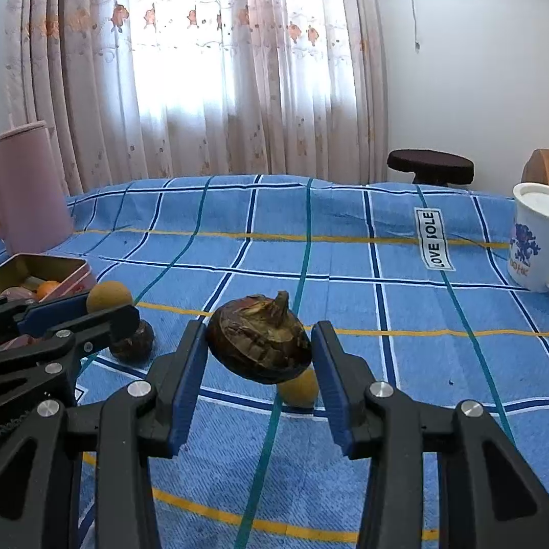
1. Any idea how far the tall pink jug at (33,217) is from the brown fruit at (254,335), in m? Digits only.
0.491
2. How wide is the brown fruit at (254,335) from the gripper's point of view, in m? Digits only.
0.034
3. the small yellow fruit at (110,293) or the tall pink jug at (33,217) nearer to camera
small yellow fruit
